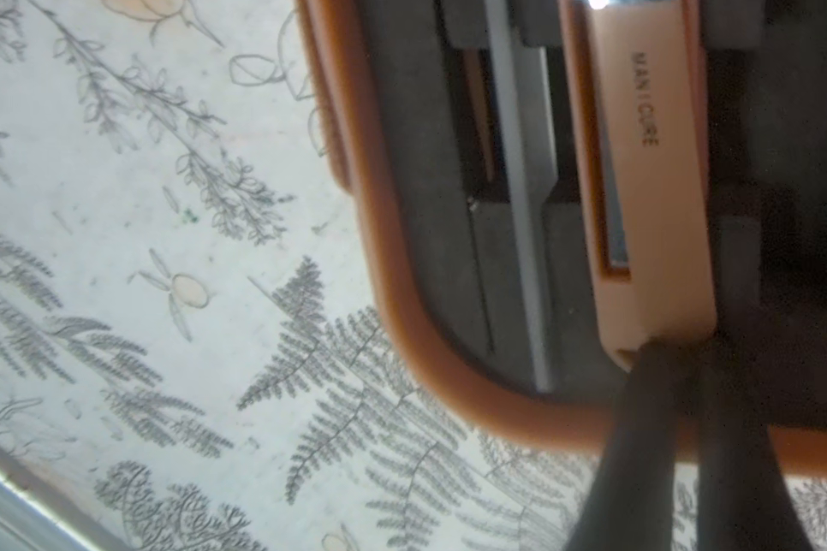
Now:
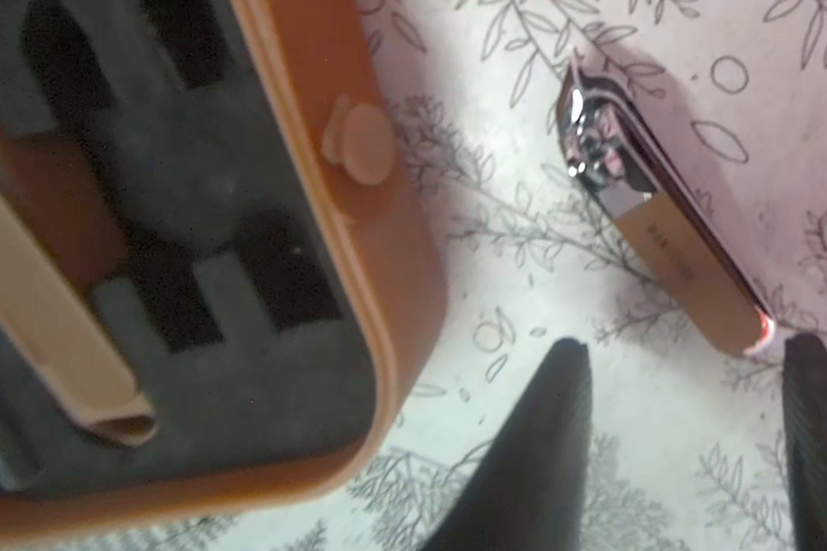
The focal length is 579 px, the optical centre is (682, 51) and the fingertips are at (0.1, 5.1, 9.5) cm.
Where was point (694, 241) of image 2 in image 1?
out of view
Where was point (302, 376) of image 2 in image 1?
out of view
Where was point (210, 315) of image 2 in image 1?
out of view
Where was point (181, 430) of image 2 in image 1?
[732, 378]
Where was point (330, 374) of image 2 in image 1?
out of view
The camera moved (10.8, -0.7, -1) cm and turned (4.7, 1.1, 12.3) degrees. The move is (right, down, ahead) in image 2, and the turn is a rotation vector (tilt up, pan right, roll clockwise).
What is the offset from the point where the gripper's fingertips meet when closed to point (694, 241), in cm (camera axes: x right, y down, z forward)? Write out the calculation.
In image 1: out of view, so can't triangulate
Depth ≈ 9.6 cm
Right of the camera ≈ 0.2 cm
Down from the camera ≈ 2.9 cm
Offset = (right, down, depth) − fingertips = (0.2, 2.9, 9.6) − (0.1, 5.1, 9.5) = (0.1, -2.2, 0.1) cm
Between the fingers? no
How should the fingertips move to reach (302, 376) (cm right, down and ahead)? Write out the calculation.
In image 1: out of view, so can't triangulate
Depth ≈ 9.8 cm
Right of the camera ≈ -6.5 cm
Down from the camera ≈ 5.2 cm
Offset = (right, down, depth) − fingertips = (-6.5, 5.2, 9.8) − (0.1, 5.1, 9.5) = (-6.6, 0.1, 0.3) cm
Between the fingers? no
